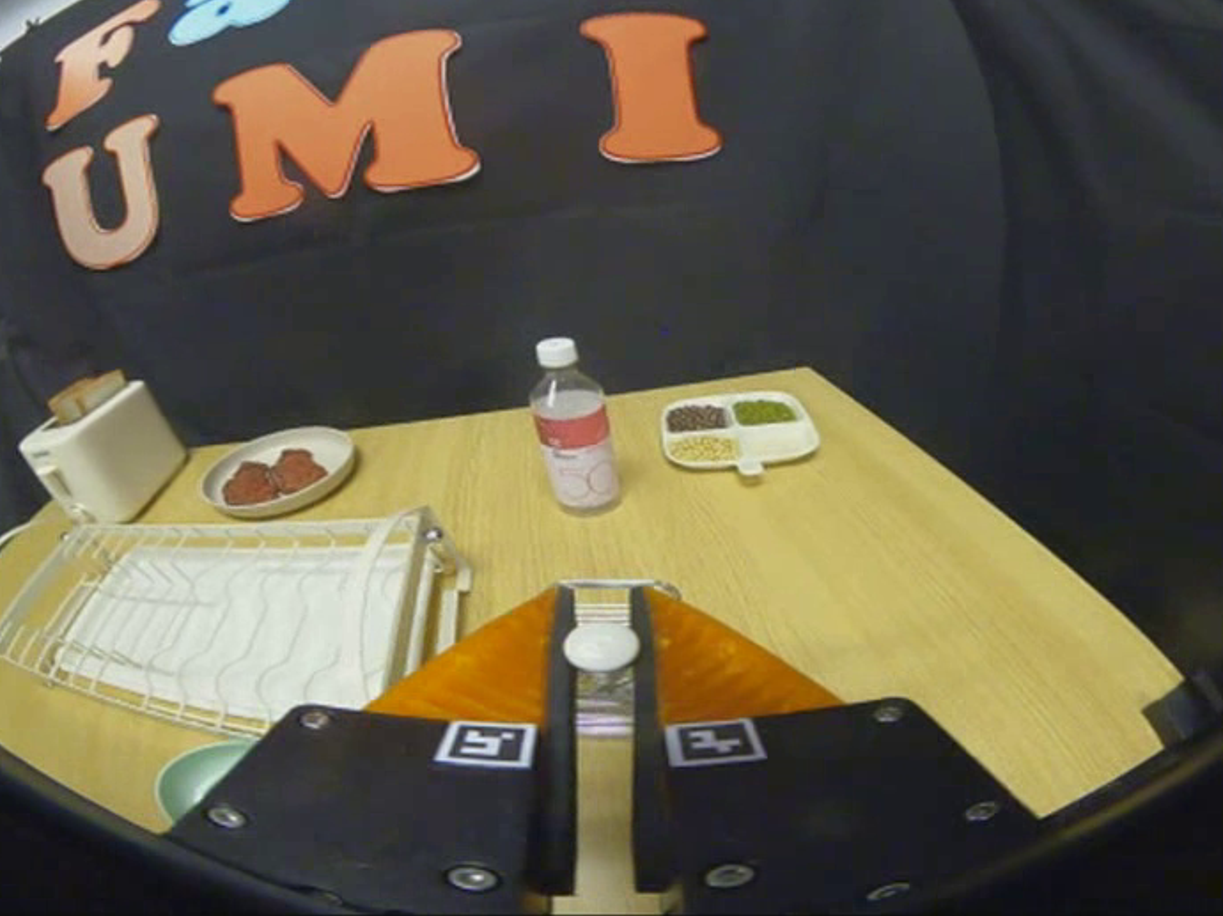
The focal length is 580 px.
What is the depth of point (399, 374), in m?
0.795
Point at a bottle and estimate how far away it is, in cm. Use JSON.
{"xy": [564, 397], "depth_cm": 45.5}
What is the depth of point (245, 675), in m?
0.323
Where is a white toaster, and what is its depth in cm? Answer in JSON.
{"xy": [109, 456], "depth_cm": 50.2}
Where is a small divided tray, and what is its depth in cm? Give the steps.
Location: (699, 447)
Endpoints: (661, 438), (812, 423)
Size in pixels = √((812 - 661)² + (438 - 423)²) = 152 px
Real size ≈ 16.5 cm
Depth = focal length · real size / size in pixels = 580 · 16.5 / 152 = 63.0 cm
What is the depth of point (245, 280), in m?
0.716
